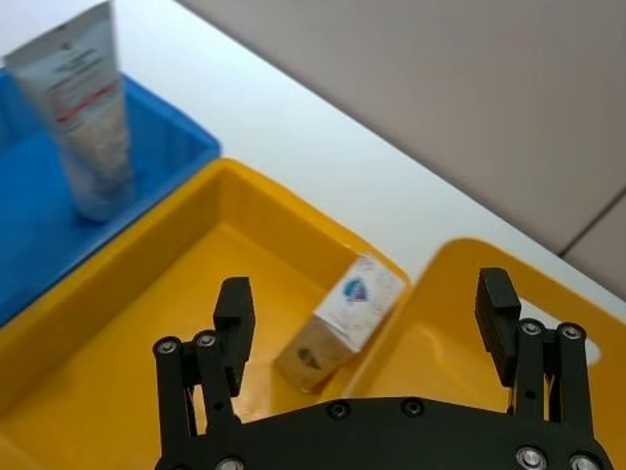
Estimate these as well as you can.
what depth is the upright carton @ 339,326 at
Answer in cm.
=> Its depth is about 29.7cm.
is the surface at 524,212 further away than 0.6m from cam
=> no
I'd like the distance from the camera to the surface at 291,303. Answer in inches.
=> The camera is 16.2in from the surface at 291,303.
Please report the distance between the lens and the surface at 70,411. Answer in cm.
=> Looks like 34.1cm.
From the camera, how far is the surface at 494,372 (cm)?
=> It's roughly 40.7cm from the lens.
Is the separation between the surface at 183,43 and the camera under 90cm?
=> yes
